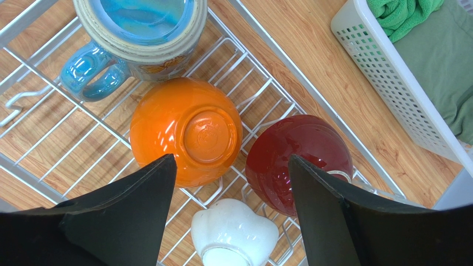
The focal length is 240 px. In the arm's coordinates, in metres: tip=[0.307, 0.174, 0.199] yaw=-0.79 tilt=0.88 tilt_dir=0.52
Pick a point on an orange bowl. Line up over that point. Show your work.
Orange bowl: at (185, 130)
Going straight down, the gripper lands at: (214, 150)
Offset right in the picture ≈ -0.023 m
Offset up in the picture ≈ 0.017 m
Picture right, in the arm's axes = (cos(yaw), sin(yaw)) = (cos(-0.79), sin(-0.79)) = (0.704, -0.710)
Picture up, in the arm's axes = (-sin(yaw), cos(yaw)) = (0.710, 0.704)
Move = offset right · picture right + offset up · picture up = -0.023 · (0.704, -0.710) + 0.017 · (0.710, 0.704) = (-0.004, 0.028) m
New position = tip + move = (0.307, 0.174) + (-0.004, 0.028) = (0.303, 0.202) m
Length of the move = √((-0.004)² + 0.028²) = 0.028 m
Lined up before moving (within 0.02 m)? 0.028 ≥ 0.02, so no
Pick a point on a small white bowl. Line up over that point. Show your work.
Small white bowl: at (233, 235)
Going straight down, the gripper lands at: (214, 150)
Offset right in the picture ≈ 0.022 m
Offset up in the picture ≈ -0.087 m
Picture right, in the arm's axes = (cos(yaw), sin(yaw)) = (cos(-0.79), sin(-0.79)) = (0.704, -0.710)
Picture up, in the arm's axes = (-sin(yaw), cos(yaw)) = (0.710, 0.704)
Move = offset right · picture right + offset up · picture up = 0.022 · (0.704, -0.710) + (-0.087) · (0.710, 0.704) = (-0.046, -0.077) m
New position = tip + move = (0.307, 0.174) + (-0.046, -0.077) = (0.261, 0.097) m
Length of the move = √((-0.046)² + (-0.077)²) = 0.090 m
Lined up before moving (within 0.02 m)? 0.090 ≥ 0.02, so no
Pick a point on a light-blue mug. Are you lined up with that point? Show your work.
Light-blue mug: at (138, 27)
Going straight down, the gripper lands at: (214, 150)
Offset right in the picture ≈ -0.055 m
Offset up in the picture ≈ 0.085 m
Picture right, in the arm's axes = (cos(yaw), sin(yaw)) = (cos(-0.79), sin(-0.79)) = (0.704, -0.710)
Picture up, in the arm's axes = (-sin(yaw), cos(yaw)) = (0.710, 0.704)
Move = offset right · picture right + offset up · picture up = -0.055 · (0.704, -0.710) + 0.085 · (0.710, 0.704) = (0.022, 0.099) m
New position = tip + move = (0.307, 0.174) + (0.022, 0.099) = (0.329, 0.273) m
Length of the move = √(0.022² + 0.099²) = 0.101 m
Lined up (within 0.02 m)? 0.101 ≥ 0.02, so no
